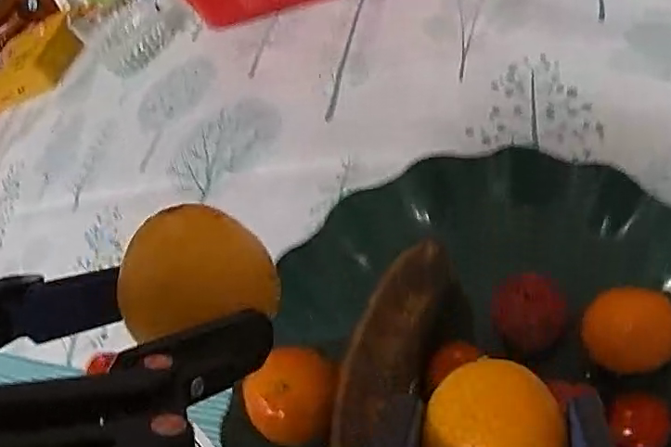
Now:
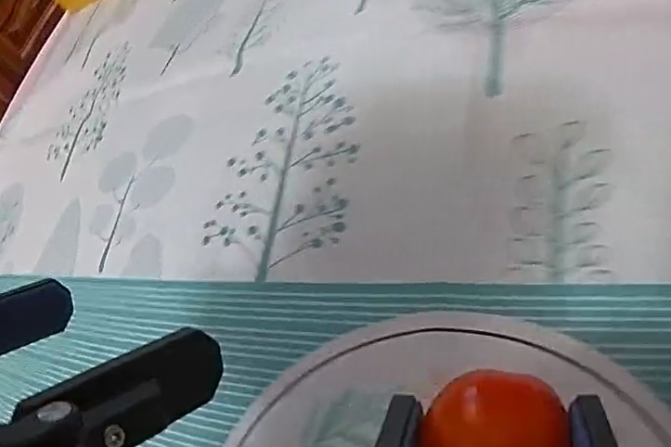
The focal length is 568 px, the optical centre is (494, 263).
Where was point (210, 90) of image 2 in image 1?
[60, 220]
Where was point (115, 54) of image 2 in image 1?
[15, 168]
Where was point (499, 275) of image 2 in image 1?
hidden
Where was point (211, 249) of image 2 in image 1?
hidden
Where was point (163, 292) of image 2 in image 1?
[25, 365]
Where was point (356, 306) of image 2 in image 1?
hidden
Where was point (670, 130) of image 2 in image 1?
hidden
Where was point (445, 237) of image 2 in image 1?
hidden
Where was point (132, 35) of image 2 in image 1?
[27, 154]
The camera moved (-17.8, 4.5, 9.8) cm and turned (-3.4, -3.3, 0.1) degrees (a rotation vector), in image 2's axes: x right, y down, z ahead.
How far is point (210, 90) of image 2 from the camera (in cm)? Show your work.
Match in image 1: (60, 220)
Lens distortion: too large to triangulate
Depth ≈ 30.0 cm
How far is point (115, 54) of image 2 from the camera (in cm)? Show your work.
Match in image 1: (15, 168)
Lens distortion: too large to triangulate
Depth ≈ 36.9 cm
